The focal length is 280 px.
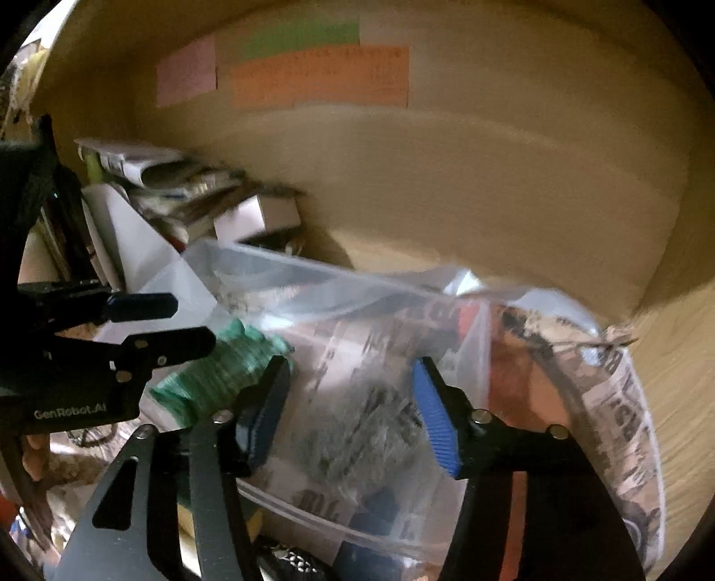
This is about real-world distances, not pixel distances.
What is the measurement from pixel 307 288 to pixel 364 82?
0.665 feet

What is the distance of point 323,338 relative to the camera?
0.812 ft

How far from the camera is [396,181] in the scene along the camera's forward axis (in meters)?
0.252

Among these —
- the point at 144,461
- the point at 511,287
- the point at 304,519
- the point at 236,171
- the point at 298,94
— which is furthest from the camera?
the point at 236,171

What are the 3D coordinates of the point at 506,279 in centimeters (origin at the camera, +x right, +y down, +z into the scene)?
(16.7, -1.8, 26.4)

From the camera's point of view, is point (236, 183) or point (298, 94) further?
point (236, 183)

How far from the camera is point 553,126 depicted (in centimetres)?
15.5

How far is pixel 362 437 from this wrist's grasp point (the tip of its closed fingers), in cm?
5.4

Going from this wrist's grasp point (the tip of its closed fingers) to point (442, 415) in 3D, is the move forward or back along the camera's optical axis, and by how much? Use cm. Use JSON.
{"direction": "back", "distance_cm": 4.6}

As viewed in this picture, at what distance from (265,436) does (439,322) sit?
15.8cm

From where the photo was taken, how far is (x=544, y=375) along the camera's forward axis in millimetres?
219

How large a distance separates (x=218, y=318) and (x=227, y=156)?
0.211 m

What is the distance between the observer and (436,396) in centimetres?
9.1

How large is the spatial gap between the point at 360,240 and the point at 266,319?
136mm

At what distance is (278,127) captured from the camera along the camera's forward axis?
25.6cm

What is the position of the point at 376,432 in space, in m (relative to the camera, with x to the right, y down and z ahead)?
(0.014, 0.082, 0.151)

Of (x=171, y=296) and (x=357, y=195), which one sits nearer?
(x=171, y=296)

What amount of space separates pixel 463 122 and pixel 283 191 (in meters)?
0.200

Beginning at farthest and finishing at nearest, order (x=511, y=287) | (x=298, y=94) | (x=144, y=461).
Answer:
(x=511, y=287)
(x=298, y=94)
(x=144, y=461)

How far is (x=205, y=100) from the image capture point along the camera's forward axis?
0.255 m

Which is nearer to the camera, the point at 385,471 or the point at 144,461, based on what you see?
the point at 144,461

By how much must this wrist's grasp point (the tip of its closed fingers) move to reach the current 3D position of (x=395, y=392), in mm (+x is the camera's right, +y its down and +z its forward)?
(28, 26, 42)

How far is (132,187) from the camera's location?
220 mm

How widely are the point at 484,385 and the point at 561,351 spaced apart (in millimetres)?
216

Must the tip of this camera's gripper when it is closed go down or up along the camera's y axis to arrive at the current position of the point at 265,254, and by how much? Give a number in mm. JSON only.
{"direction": "up", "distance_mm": 71}

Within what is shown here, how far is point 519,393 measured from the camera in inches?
8.02

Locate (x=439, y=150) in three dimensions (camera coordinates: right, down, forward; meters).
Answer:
(0.080, -0.132, 0.217)
